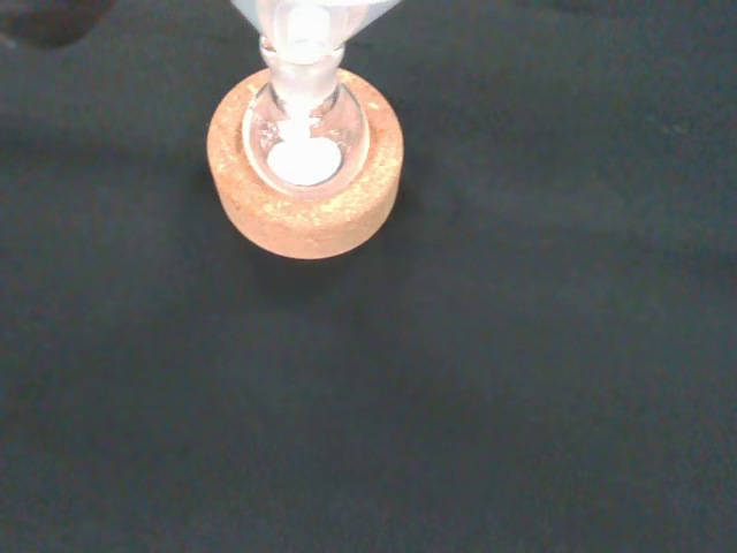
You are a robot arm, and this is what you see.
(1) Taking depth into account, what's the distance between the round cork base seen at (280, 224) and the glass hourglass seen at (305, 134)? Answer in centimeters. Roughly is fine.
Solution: around 4 centimeters
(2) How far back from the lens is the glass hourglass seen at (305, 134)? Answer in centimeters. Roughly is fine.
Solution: around 27 centimeters
